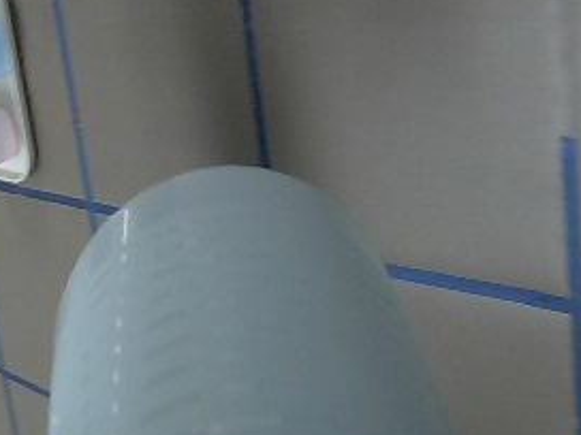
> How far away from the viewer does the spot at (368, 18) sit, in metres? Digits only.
0.633
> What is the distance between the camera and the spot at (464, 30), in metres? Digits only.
0.589
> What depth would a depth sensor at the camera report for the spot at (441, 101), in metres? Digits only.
0.616
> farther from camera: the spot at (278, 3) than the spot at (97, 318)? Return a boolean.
True
